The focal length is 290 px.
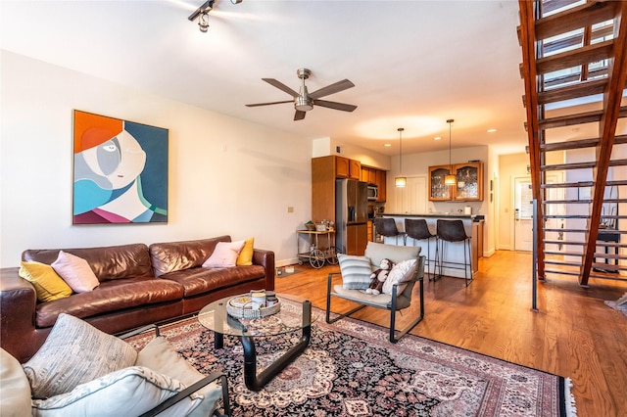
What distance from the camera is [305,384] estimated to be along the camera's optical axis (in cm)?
190

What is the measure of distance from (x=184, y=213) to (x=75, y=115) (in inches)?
64.4

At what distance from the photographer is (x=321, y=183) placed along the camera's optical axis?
237 inches

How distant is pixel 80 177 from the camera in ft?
10.4

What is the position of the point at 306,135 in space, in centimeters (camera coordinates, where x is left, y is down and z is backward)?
(15, -149, -594)

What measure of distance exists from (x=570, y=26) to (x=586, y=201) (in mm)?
2373

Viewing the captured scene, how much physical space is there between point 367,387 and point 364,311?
1387 millimetres

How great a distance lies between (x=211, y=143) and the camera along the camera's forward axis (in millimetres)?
4457

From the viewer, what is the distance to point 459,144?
663cm

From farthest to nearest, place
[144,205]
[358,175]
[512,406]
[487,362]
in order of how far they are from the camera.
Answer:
[358,175] > [144,205] > [487,362] > [512,406]

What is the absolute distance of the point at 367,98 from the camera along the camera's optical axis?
3.90m

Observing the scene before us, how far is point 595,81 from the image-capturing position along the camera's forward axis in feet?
8.27

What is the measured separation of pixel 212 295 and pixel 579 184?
4459mm

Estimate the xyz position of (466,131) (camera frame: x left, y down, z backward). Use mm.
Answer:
(-2907, -1458, -5504)

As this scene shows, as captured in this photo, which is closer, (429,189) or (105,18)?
(105,18)

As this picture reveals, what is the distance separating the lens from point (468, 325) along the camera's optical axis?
9.36 ft

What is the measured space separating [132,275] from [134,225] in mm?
729

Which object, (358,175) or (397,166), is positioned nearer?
(358,175)

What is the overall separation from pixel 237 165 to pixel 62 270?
8.95 feet

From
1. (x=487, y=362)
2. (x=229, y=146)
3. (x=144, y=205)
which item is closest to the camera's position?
(x=487, y=362)

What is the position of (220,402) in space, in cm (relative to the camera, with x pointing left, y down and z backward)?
(54, 113, -168)

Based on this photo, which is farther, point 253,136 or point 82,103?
point 253,136

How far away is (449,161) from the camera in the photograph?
23.8ft
